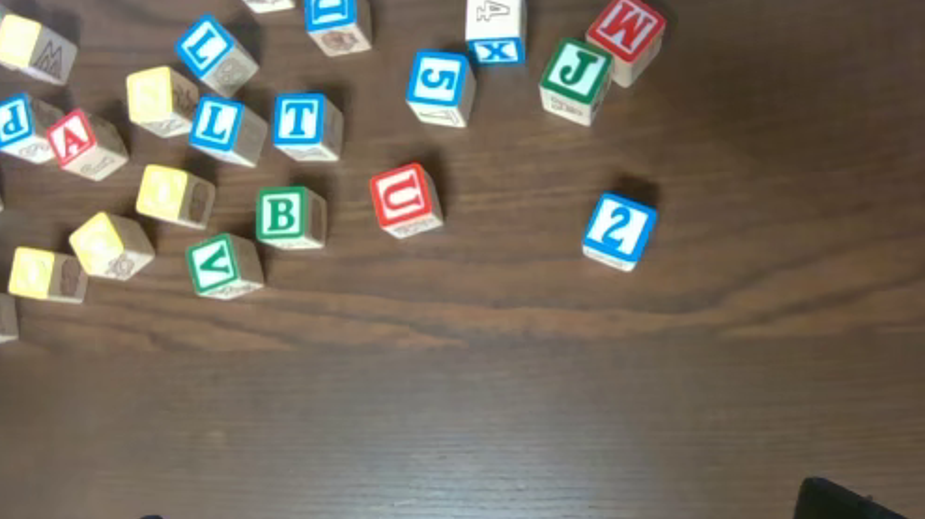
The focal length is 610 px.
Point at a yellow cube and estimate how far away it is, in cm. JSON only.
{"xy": [109, 243], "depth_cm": 36.8}
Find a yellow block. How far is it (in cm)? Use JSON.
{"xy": [30, 279], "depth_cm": 37.8}
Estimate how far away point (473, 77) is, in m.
0.343
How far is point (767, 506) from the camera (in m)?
0.315
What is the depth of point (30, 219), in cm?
41.7
